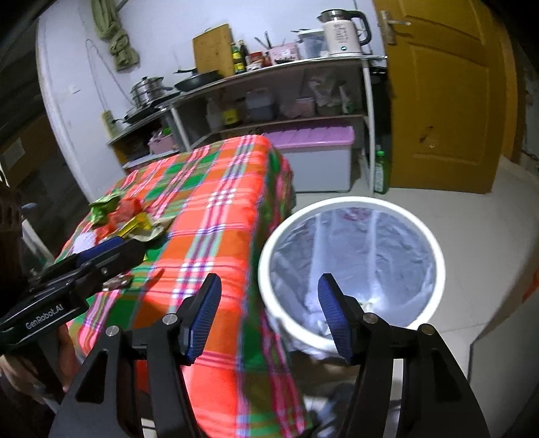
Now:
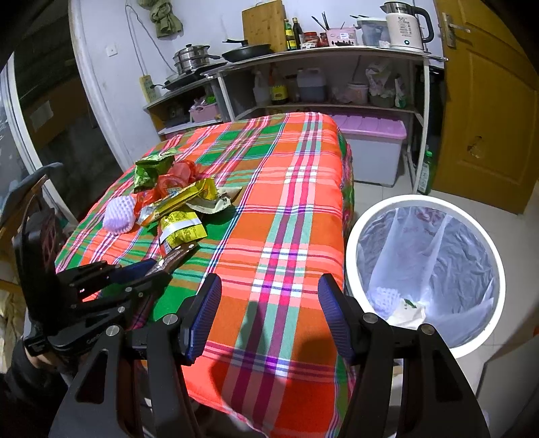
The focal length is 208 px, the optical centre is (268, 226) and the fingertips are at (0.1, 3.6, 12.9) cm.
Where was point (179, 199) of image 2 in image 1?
[124, 231]
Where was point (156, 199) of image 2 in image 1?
[109, 233]
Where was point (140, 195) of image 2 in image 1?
[99, 231]
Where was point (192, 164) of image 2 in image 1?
[137, 200]
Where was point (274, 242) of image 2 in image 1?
[191, 258]
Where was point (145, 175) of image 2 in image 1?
[99, 214]
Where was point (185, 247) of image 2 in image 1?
[126, 271]
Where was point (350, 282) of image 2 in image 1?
[262, 286]
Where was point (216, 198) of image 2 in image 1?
[152, 227]
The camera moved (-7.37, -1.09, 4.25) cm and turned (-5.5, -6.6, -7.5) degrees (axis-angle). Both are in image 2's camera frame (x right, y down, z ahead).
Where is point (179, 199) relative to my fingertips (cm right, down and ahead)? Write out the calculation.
Match in image 1: (124, 231)
Lens distortion: too large to triangulate
Depth by eye ≈ 22.9 cm
Right of the camera ≈ -10.5 cm
Down from the camera ≈ -3.3 cm
Offset = (right, down, depth) − fingertips = (-10.5, -3.3, 22.9) − (0.1, 3.6, 12.9) = (-10.6, -6.9, 10.0) cm
If I closed now, would that point be between the fingertips? no
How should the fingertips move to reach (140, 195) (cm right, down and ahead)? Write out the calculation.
Match in image 1: (99, 231)
Lens distortion: too large to triangulate
Depth by eye ≈ 27.9 cm
Right of the camera ≈ -20.0 cm
Down from the camera ≈ -4.8 cm
Offset = (right, down, depth) − fingertips = (-20.0, -4.8, 27.9) − (0.1, 3.6, 12.9) = (-20.1, -8.4, 15.0) cm
If I closed now, would that point be between the fingertips? no
